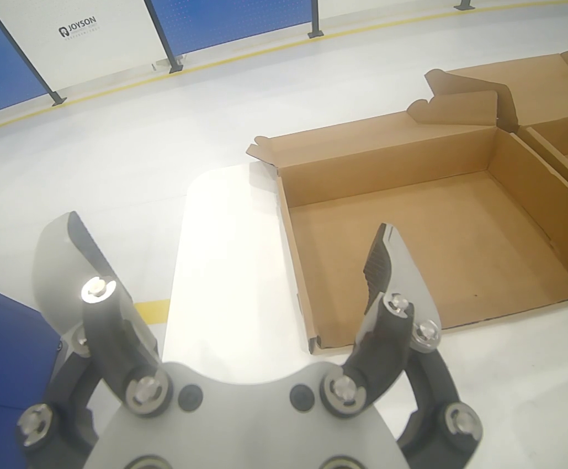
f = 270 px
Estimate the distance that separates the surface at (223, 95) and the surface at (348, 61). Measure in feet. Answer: 3.5ft
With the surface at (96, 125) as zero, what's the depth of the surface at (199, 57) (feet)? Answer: 1.5ft
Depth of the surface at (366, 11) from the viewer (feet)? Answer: 7.9ft
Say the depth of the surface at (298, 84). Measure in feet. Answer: 6.6ft
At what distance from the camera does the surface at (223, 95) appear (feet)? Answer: 6.8ft
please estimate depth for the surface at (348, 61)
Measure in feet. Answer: 7.0ft
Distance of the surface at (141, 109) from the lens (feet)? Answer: 7.1ft
